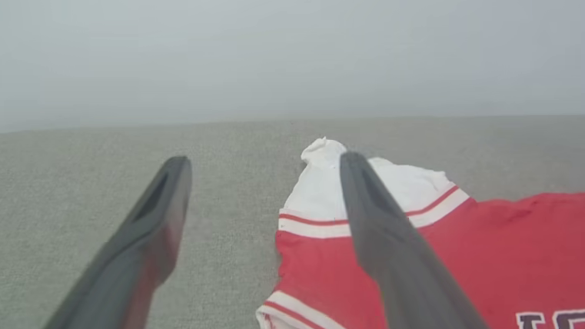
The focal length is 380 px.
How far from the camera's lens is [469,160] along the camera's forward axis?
15.92 inches

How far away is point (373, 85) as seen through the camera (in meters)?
0.650

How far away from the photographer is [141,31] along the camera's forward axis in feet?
1.799

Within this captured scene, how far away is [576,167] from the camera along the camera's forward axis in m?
0.404

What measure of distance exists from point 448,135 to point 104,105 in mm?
526

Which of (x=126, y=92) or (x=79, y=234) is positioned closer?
(x=79, y=234)

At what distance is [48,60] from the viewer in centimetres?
55.8

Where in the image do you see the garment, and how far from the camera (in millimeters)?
(563, 257), 294 millimeters

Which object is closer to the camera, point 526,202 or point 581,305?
point 581,305

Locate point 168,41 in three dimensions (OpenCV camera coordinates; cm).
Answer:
(-18.9, -19.0, 56.1)

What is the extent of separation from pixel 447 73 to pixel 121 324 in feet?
2.265

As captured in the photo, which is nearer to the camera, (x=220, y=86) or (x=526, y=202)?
(x=526, y=202)

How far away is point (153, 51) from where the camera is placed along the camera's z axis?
567 mm

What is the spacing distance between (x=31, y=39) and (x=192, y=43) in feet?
0.780

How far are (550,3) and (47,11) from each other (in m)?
0.794

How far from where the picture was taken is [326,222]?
0.297 meters

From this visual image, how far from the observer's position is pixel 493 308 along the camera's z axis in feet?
0.843

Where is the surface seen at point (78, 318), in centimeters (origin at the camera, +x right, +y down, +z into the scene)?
(-3.6, 2.6, 6.3)
